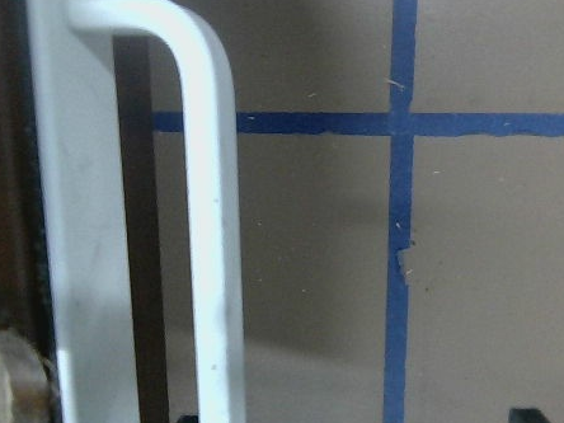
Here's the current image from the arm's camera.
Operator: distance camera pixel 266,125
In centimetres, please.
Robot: 27
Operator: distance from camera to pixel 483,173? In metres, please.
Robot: 0.24
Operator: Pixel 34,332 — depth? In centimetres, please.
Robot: 15
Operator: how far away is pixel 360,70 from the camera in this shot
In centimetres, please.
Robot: 25
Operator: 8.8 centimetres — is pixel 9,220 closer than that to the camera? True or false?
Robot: false
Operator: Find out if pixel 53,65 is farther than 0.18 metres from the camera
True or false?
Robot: false
